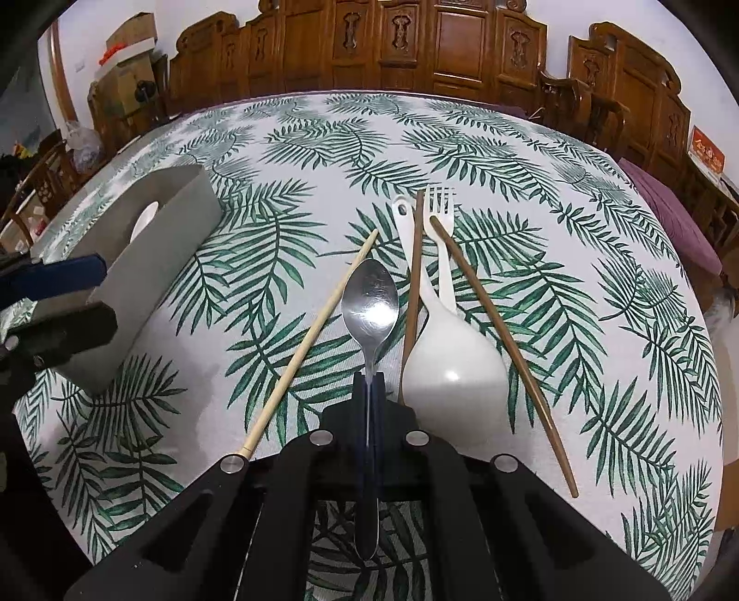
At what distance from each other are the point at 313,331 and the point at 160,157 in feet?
1.813

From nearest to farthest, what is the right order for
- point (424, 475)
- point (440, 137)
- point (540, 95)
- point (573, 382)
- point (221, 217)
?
point (424, 475) → point (573, 382) → point (221, 217) → point (440, 137) → point (540, 95)

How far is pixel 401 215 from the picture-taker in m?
0.220

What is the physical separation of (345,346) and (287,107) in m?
0.551

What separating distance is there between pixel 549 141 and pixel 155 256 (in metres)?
0.578

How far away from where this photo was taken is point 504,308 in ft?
0.543

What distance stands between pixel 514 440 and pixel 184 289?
0.783 feet

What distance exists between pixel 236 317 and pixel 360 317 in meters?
0.085

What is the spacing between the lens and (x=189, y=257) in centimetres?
20.1

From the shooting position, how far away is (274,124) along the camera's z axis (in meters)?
0.391

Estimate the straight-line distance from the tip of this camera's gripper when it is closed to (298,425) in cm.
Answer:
4.1

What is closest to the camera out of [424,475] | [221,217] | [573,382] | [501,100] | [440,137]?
[424,475]

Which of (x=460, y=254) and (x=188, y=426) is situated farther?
(x=460, y=254)

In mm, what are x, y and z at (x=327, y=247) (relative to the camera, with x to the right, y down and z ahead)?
(-29, -47, 200)

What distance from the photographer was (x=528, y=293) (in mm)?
172

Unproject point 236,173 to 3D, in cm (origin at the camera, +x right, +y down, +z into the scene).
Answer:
(-15.8, -16.5, 28.5)

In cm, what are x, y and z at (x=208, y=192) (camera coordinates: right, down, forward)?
(-13.6, -10.2, 20.1)

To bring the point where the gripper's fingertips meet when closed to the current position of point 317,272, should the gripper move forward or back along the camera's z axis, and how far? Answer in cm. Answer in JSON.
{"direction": "forward", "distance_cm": 5.7}

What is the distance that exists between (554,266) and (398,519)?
20.1 cm

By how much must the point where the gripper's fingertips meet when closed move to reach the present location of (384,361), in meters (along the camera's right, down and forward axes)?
(0.007, -0.010, 0.020)

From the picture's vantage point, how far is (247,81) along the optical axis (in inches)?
40.29

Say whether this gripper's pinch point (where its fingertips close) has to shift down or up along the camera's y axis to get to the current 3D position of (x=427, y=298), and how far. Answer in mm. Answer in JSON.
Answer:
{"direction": "up", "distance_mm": 44}

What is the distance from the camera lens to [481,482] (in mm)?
66

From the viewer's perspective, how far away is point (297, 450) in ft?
0.240

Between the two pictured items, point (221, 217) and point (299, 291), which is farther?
point (221, 217)

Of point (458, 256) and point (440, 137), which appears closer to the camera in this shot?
point (458, 256)

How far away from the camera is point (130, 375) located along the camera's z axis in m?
0.144
